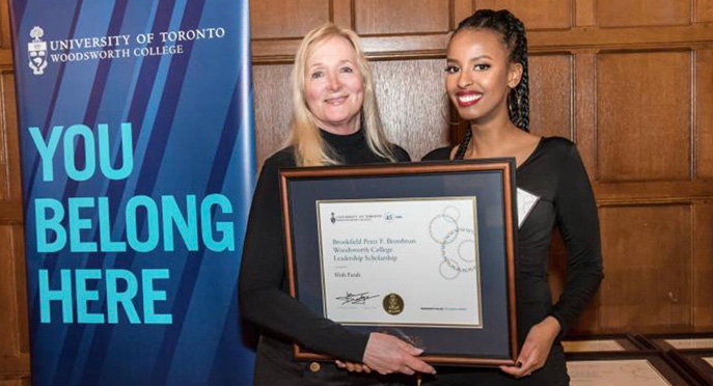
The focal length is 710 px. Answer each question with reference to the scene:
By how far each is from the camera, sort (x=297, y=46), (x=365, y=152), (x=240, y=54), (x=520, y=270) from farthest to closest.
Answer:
(x=297, y=46) > (x=240, y=54) > (x=365, y=152) > (x=520, y=270)

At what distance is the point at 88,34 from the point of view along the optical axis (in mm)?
2579

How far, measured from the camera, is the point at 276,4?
322 centimetres

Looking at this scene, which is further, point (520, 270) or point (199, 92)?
point (199, 92)

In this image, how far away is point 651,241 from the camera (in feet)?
10.8

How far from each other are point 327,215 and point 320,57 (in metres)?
0.37

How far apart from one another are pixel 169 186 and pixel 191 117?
260 mm

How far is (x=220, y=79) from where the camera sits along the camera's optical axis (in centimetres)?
253

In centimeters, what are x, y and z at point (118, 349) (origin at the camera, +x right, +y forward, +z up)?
(-88, 263, -58)

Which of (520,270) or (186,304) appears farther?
(186,304)

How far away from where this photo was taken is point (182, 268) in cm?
258

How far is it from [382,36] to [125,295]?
5.17 feet

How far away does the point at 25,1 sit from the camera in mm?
2600

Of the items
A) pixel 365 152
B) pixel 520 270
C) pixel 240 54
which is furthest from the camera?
pixel 240 54

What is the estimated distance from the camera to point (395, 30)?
322 cm

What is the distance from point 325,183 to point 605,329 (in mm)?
2427

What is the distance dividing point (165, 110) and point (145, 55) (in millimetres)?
209

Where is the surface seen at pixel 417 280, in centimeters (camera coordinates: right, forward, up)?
(11, 130, -16)

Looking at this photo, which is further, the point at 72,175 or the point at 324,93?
the point at 72,175

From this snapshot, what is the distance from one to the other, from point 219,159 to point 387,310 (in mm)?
1375

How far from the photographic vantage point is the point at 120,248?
2.60 metres

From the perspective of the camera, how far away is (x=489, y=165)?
48.1 inches

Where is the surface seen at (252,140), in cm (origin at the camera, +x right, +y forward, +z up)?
(-37, 255, 19)
